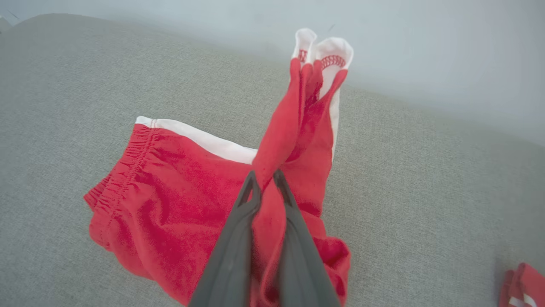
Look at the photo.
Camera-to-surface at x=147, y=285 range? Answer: 173 millimetres
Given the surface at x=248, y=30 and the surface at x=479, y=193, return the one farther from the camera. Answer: The surface at x=248, y=30
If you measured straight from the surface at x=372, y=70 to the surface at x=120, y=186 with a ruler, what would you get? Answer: 449 millimetres
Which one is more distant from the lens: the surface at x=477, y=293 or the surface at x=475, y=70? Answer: The surface at x=475, y=70
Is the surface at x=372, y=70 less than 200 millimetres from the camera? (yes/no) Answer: No
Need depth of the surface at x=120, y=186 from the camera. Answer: 162 millimetres
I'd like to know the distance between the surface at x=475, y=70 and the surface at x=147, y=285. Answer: 549 millimetres
